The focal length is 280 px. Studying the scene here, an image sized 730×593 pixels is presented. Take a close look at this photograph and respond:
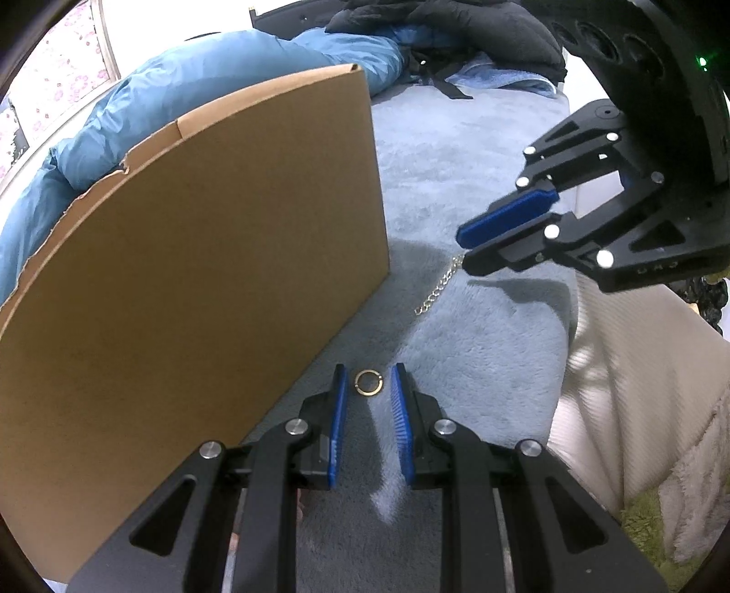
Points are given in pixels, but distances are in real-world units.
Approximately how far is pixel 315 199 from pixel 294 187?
0.01 m

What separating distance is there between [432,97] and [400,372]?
0.56 meters

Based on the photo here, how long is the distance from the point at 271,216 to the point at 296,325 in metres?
0.05

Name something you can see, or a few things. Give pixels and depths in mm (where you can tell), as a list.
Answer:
- open box [205, 251]: 62 mm
- blanket [456, 136]: 292 mm
- chain [435, 292]
- small gold ring [368, 382]

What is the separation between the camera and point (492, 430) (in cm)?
10.1

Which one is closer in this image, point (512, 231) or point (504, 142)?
point (512, 231)

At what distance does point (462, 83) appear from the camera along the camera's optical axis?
0.49m

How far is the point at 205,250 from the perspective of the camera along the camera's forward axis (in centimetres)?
6.2

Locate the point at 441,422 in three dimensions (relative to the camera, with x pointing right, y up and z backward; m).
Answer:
(0.023, -0.035, -0.079)

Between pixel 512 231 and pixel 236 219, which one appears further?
pixel 512 231

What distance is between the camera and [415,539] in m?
0.08

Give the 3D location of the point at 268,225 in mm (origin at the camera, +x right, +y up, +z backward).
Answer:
(-28, 24, -77)

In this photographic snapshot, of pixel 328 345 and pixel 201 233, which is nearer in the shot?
pixel 201 233

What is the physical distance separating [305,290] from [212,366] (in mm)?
44

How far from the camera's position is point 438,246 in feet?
0.56

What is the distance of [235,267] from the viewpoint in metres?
0.07

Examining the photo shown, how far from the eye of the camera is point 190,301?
6.4cm

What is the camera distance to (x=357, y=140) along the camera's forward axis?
90 millimetres
